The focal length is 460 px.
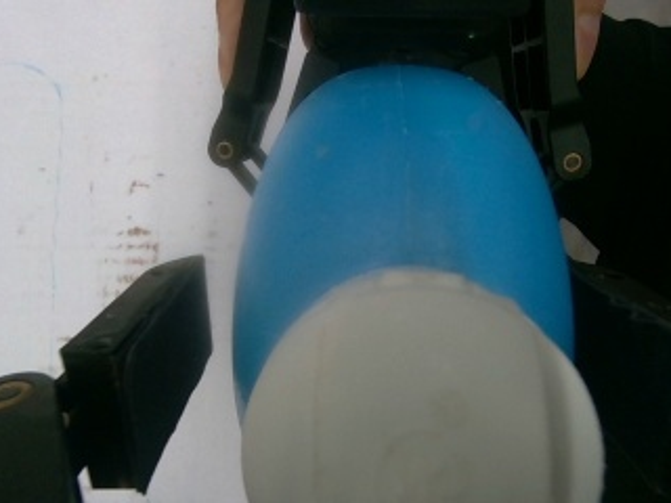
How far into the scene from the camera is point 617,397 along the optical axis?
0.282 feet

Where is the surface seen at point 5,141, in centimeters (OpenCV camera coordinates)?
(-24.2, -8.1, 32.9)

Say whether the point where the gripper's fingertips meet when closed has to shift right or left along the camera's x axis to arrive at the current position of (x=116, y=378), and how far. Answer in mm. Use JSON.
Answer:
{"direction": "left", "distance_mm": 47}

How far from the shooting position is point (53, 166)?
32.8 centimetres

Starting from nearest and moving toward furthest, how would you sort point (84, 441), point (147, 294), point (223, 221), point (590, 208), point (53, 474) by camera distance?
point (53, 474), point (84, 441), point (147, 294), point (223, 221), point (590, 208)

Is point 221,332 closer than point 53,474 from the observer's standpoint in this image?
No

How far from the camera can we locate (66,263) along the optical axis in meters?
0.328

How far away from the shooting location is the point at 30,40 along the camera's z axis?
32.8cm

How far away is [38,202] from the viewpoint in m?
0.328

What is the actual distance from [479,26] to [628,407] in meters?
0.078

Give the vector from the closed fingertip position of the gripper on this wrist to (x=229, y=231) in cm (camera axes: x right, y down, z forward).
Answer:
(-8.5, -2.2, 21.3)

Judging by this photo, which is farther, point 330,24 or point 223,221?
point 223,221

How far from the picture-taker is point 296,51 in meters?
0.322

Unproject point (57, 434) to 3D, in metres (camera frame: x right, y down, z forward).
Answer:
(-0.042, 0.028, 0.067)

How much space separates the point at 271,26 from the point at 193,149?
24.2 cm

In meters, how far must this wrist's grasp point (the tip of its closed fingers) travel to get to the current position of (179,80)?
0.277

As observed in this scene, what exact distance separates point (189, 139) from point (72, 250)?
0.118m

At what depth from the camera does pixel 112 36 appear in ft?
1.072

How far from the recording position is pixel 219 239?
32.6 cm

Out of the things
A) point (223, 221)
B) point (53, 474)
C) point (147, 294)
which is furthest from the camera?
point (223, 221)

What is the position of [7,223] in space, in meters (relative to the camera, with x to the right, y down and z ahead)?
(-0.240, -0.021, 0.329)

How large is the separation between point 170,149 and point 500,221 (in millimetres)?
306

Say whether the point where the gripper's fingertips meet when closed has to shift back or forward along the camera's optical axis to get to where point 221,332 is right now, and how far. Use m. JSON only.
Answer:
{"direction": "forward", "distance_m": 0.214}

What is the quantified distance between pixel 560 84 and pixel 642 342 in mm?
56

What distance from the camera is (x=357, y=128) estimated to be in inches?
2.45

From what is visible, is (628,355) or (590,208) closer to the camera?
(628,355)

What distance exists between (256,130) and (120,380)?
0.230 feet
